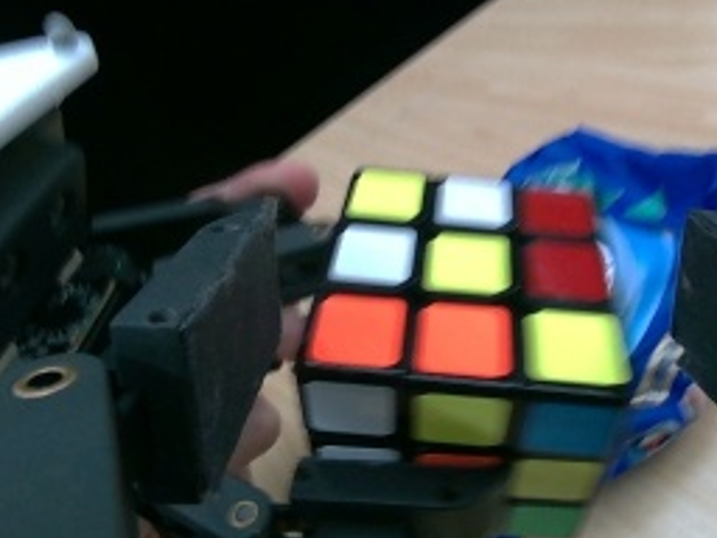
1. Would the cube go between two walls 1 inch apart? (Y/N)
N.
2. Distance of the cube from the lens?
Around 4.2 inches.
